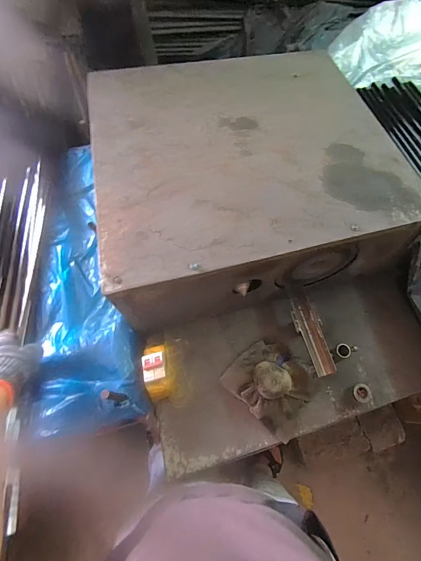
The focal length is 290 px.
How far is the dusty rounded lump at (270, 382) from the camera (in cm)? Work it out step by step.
Edges: (253, 380), (292, 380)
Real size ≈ 7.0 cm
Apparent size = 292 − 253 = 39 px
Distance = focal length × real size / apparent size = 290 × 7.0 / 39 = 52.1 cm
